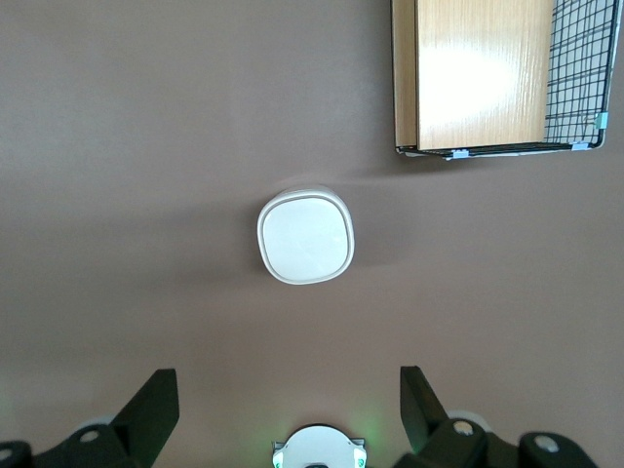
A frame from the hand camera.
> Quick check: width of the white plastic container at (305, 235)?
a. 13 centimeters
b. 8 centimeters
a
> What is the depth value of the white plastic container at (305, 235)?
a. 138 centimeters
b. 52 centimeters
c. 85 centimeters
b
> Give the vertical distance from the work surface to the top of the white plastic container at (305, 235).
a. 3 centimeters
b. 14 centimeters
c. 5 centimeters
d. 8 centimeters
b
